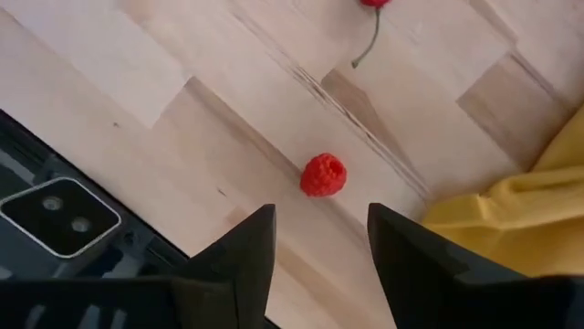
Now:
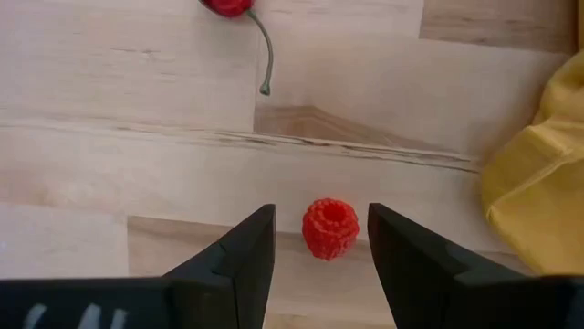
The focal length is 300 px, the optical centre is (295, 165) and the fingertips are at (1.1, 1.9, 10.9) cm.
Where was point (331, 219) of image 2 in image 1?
[333, 170]
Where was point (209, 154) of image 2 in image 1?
[280, 76]
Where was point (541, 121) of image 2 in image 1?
[486, 196]
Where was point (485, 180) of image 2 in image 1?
[430, 210]
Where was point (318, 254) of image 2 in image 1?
[306, 186]
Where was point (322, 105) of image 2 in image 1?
[372, 99]
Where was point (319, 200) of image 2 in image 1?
[330, 154]
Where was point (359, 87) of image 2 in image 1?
[402, 105]
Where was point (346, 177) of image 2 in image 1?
[353, 153]
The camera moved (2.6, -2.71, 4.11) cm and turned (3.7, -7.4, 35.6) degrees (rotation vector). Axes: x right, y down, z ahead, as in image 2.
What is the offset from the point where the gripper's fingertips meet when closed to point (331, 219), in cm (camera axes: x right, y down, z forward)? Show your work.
Same point in image 1: (333, 170)
Lens distortion: small
Without the rotation = (333, 170) rotated by (-3.7, 7.4, -35.6) degrees = (372, 153)
Disparity in y = 153 - 219 = -66 px
Pixels from centre = 153 - 165 = -12 px
Depth = (focal length * move down - pixels from centre * move ahead) / disparity = (300 * (-2.71) - (-12) * 4.11) / (-66) = (-813 - (-49.32)) / (-66) = -763.68 / (-66) = 11.6 cm
Right of the camera = (x - centre x) * depth / focal length = (331 - 295) * 11.6 / 300 = 1.4 cm
Down from the camera = (y - centre y) * depth / focal length = (219 - 165) * 11.6 / 300 = 2.1 cm
Offset = (right, down, depth) - fingertips = (1.4, 2.1, 11.6) - (1.1, 1.9, 10.9) = (0.3, 0.2, 0.7) cm
Between the fingers? maybe
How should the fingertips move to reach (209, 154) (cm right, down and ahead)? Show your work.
Same point in image 1: (280, 76)
Lens distortion: small
Without the rotation = (280, 76) rotated by (-3.7, 7.4, -35.6) degrees = (274, 109)
Disparity in x = 274 - 209 = 65 px
Pixels from centre = 274 - 295 = -21 px
Depth = (focal length * move right - pixels from centre * move ahead) / disparity = (300 * 2.6 - (-21) * 4.11) / 65 = (780 - (-86.31)) / 65 = 866.31 / 65 = 13.3 cm
Right of the camera = (x - centre x) * depth / focal length = (209 - 295) * 13.3 / 300 = -3.8 cm
Down from the camera = (y - centre y) * depth / focal length = (154 - 165) * 13.3 / 300 = -0.5 cm
Offset = (right, down, depth) - fingertips = (-3.8, -0.5, 13.3) - (1.1, 1.9, 10.9) = (-4.9, -2.4, 2.4) cm
Between the fingers? no
